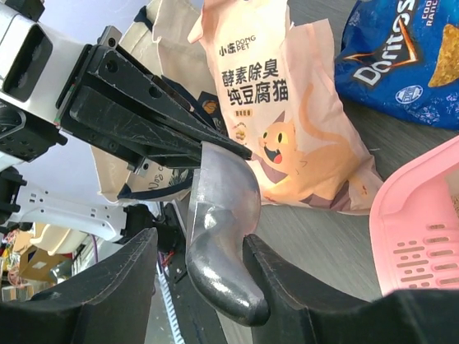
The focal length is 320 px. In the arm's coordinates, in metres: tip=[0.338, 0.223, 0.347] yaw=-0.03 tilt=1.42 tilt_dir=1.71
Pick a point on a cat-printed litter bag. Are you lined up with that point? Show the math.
Cat-printed litter bag: at (272, 67)
Spot straight below the gripper: (420, 308)
Gap right in the image ≈ -0.049 m
Gap up in the image ≈ 0.283 m
Image right, in the arm's axes = (cos(yaw), sin(yaw)) = (cos(-0.03), sin(-0.03)) = (1.000, -0.030)
Image up, in the arm's axes = (-sin(yaw), cos(yaw)) = (0.030, 1.000)
Move = gap right × image right + gap up × image up = -0.049 × (1.000, -0.030) + 0.283 × (0.030, 1.000) = (-0.041, 0.284) m
Goal = tip + move = (0.338, 0.223) + (-0.041, 0.284) = (0.297, 0.507) m
Distance to move = √((-0.041)² + 0.284²) = 0.287 m
Lined up (within 0.02 m)? 0.287 ≥ 0.02, so no
